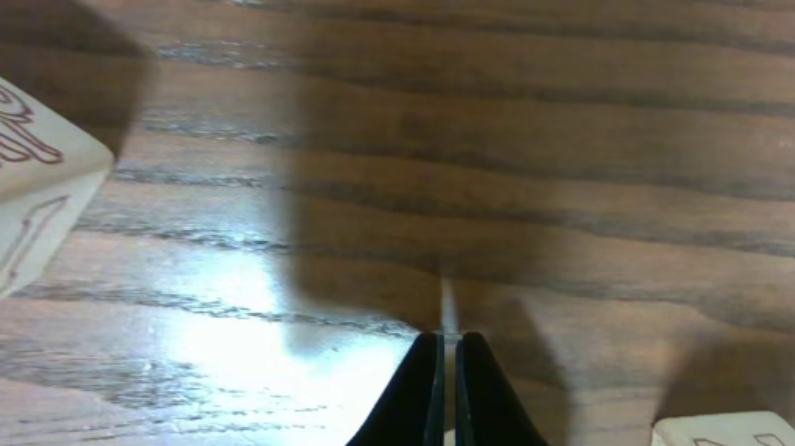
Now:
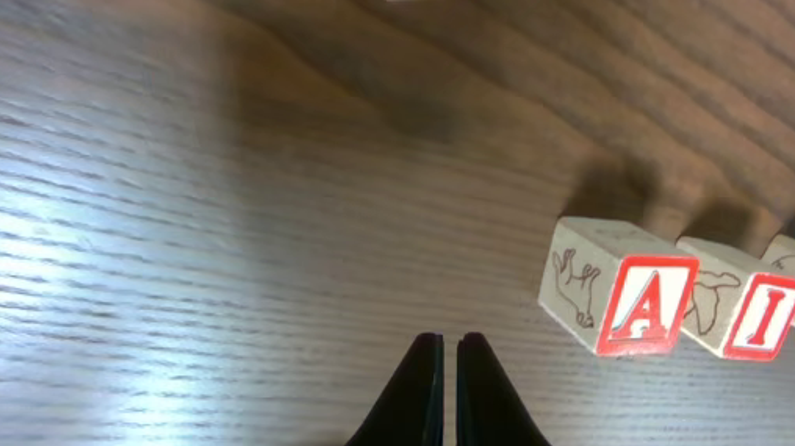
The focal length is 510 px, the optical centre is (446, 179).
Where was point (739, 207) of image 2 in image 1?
[768, 347]
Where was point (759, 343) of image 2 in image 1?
out of view
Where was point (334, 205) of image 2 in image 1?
out of view
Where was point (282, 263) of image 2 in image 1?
out of view
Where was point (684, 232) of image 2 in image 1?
[665, 409]
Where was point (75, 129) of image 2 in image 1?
out of view
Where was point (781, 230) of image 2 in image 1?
out of view
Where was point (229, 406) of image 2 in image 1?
out of view
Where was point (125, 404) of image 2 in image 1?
out of view
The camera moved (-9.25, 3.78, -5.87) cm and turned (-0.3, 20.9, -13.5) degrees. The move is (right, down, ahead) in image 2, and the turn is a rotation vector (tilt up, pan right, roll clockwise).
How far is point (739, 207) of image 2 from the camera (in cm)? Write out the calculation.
Match in image 1: (768, 347)
Lens distortion: small
Without the rotation = (768, 347) rotated by (0.3, -20.9, 13.5) degrees = (510, 364)
Parallax in x = 510 - 739 = -229 px
Pixels from centre = 510 - 446 = 64 px
Depth = (focal length * move right - pixels from centre * move ahead) / parallax = (510 * (-9.25) - 64 * (-5.87)) / (-229) = (-4717.5 - (-375.68)) / (-229) = -4341.82 / (-229) = 19.0 cm
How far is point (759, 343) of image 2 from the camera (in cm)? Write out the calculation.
Match in image 1: out of view, so can't triangulate
Estimated depth: about 16.5 cm
